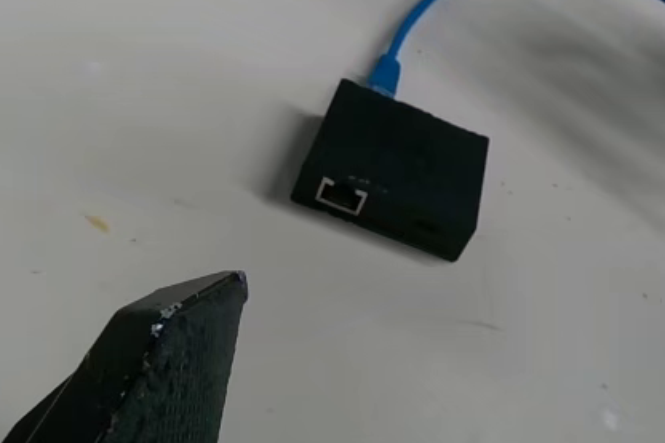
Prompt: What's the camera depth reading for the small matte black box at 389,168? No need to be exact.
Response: 19 cm

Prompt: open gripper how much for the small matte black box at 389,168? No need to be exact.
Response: 5 cm

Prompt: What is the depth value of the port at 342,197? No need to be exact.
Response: 19 cm

